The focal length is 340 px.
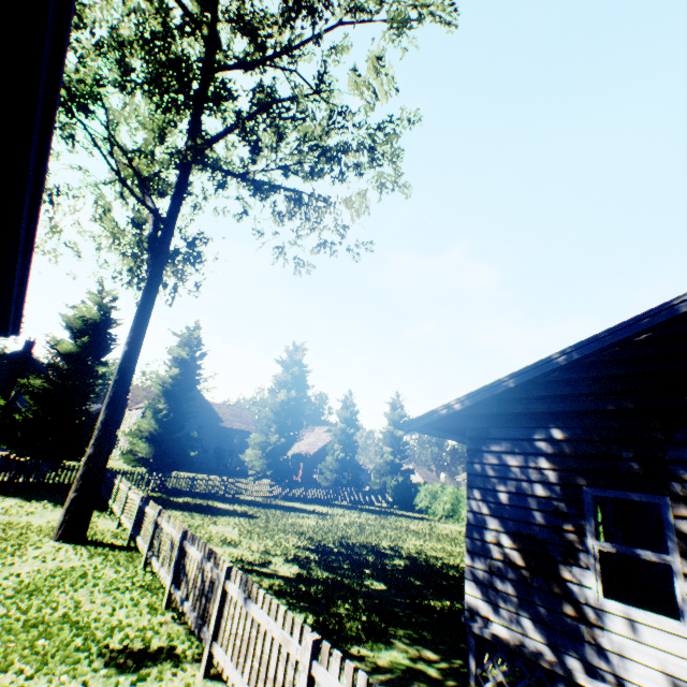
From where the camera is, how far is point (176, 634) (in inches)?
239

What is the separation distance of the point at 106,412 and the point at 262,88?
39.2 ft

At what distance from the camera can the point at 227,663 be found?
477 cm

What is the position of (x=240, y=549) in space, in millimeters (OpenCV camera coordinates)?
(-3635, 7289, 12180)

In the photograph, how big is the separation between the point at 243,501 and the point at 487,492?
21.2 metres

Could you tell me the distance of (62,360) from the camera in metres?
20.7

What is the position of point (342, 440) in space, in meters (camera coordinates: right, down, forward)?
(-0.05, 9.92, 35.06)

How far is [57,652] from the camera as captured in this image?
5.16 metres

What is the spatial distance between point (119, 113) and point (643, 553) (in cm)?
2159

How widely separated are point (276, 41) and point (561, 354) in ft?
45.4

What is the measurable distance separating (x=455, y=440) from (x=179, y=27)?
14.9m

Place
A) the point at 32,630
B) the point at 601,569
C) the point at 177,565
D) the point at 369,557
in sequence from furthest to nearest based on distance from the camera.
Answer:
the point at 369,557, the point at 601,569, the point at 177,565, the point at 32,630

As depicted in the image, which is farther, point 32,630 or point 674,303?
point 32,630

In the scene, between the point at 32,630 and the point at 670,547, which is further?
the point at 32,630

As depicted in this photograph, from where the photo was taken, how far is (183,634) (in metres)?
6.14

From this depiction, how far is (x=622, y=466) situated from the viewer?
5.25m

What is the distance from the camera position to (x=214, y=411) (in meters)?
49.6

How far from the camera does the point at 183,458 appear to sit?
984 inches

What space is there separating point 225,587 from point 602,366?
7.18 metres

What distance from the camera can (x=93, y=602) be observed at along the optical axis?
22.2ft

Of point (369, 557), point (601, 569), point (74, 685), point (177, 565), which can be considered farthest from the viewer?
point (369, 557)

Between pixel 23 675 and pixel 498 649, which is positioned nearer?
pixel 23 675

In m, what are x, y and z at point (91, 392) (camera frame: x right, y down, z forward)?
(-15.09, 2.93, 20.59)
